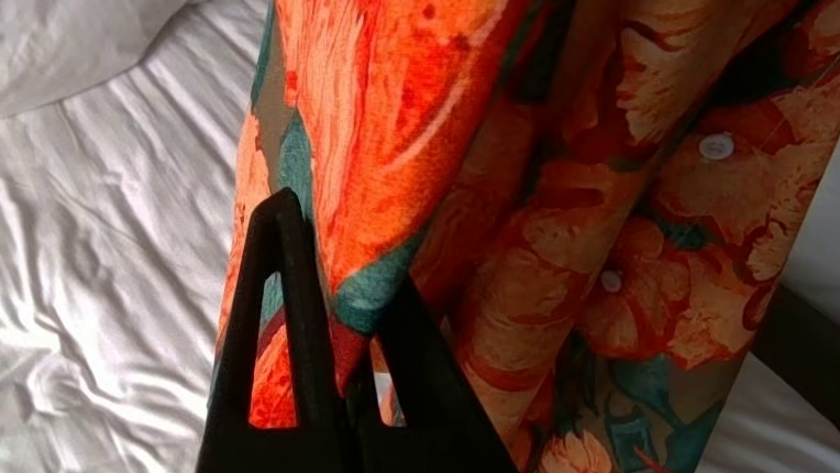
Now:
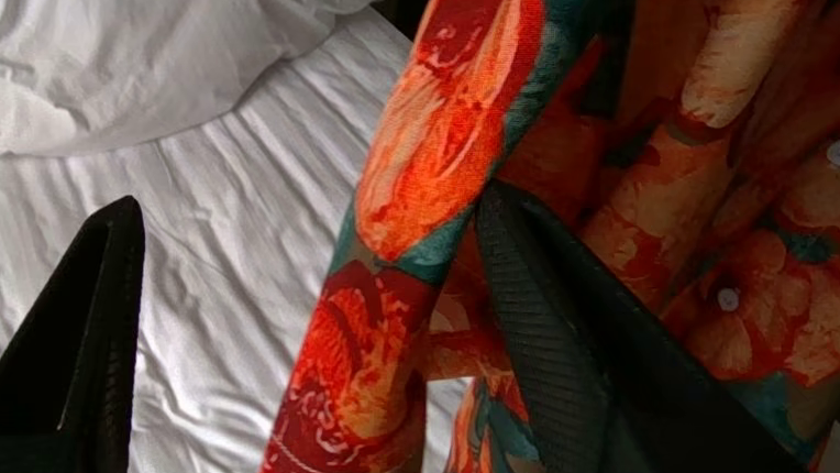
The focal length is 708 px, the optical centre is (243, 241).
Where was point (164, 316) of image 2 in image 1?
[76, 291]
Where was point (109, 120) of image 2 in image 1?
[4, 84]
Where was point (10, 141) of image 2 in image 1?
out of view
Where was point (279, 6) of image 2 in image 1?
out of view
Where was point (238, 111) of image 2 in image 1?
[144, 65]
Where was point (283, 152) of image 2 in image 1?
[193, 106]
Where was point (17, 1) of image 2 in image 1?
out of view
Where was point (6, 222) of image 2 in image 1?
out of view
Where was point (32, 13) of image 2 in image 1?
out of view
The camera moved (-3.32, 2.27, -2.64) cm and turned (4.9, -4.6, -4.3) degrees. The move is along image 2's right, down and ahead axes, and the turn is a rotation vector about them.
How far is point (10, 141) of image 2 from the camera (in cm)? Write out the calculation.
In image 1: out of view, so can't triangulate
Depth: about 90.3 cm
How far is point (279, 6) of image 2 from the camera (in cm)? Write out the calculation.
In image 1: out of view, so can't triangulate
Depth: about 98.3 cm
